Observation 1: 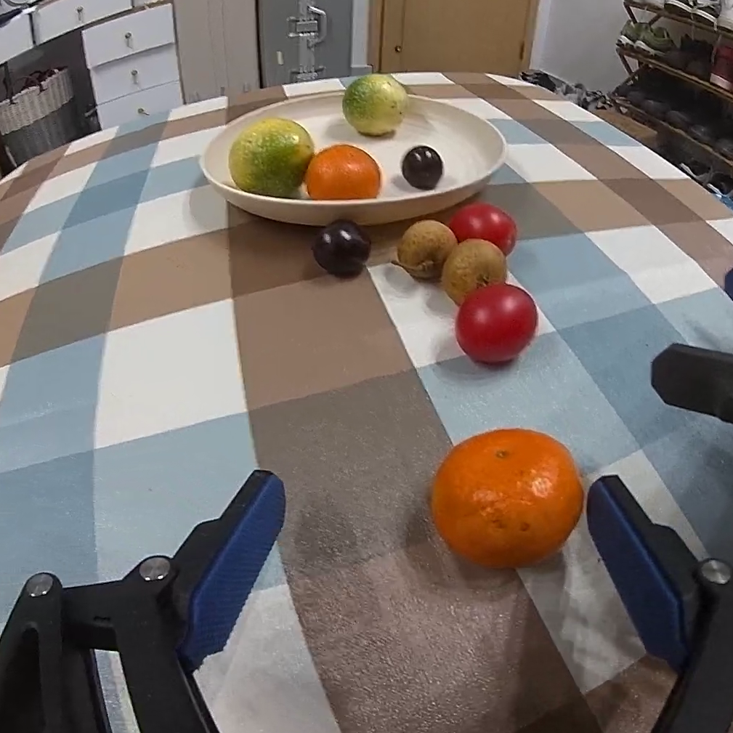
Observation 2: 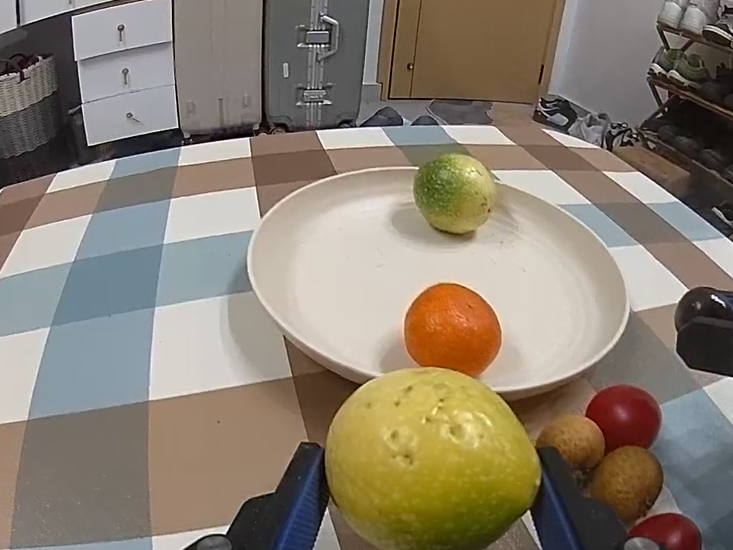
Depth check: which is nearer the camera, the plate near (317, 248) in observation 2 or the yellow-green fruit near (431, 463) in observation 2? yellow-green fruit
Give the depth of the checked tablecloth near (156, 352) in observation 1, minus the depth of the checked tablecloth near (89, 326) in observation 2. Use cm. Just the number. -4.2
